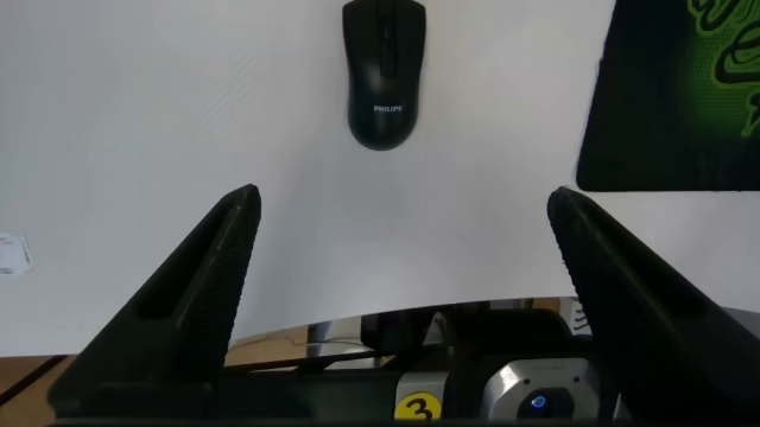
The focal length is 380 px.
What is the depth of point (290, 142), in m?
0.309
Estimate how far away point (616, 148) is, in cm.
34.4
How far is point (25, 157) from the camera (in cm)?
29.0
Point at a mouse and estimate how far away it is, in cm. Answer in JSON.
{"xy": [384, 23], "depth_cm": 26.0}
